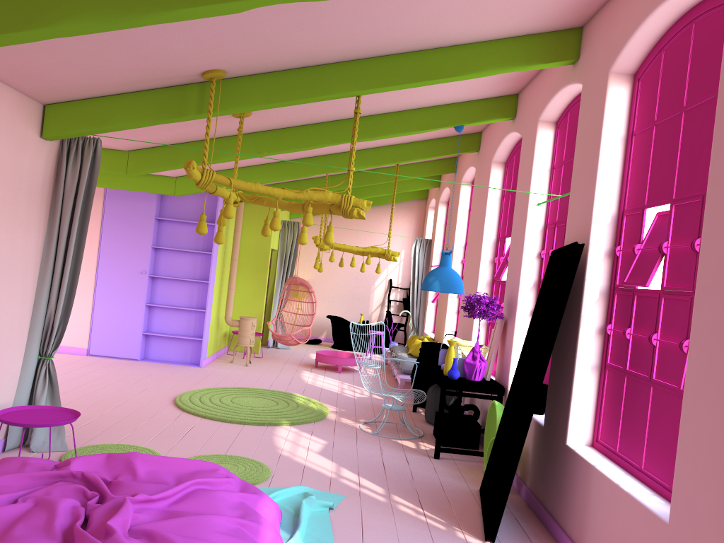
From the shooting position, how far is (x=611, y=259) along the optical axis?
4.72 meters

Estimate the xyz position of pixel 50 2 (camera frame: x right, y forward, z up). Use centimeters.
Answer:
(-164, 331, 146)

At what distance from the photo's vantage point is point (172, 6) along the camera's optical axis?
332 centimetres

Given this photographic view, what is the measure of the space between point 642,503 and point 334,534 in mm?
2008

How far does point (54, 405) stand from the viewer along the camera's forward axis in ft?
18.3

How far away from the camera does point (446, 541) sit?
4.43 metres

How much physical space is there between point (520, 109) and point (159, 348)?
6.81 m

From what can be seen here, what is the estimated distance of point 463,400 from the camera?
8620 mm

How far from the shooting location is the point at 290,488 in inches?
196

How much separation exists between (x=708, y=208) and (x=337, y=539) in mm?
3058

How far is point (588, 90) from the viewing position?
5076 mm

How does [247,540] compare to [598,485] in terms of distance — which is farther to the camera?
[598,485]

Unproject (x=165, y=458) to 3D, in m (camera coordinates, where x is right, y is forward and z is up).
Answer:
(-1.28, 4.10, -1.18)

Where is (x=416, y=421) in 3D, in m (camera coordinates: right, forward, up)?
(0.69, 8.04, -1.83)

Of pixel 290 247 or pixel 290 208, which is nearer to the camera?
pixel 290 208

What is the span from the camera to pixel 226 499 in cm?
386

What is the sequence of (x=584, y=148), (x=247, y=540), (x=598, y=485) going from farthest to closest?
(x=584, y=148), (x=598, y=485), (x=247, y=540)

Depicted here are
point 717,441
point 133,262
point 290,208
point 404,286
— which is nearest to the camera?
point 717,441

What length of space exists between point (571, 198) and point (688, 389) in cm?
237

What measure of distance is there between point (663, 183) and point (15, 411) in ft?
16.7

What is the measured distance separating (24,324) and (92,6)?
10.3 feet

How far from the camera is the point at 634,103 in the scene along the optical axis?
15.3 feet
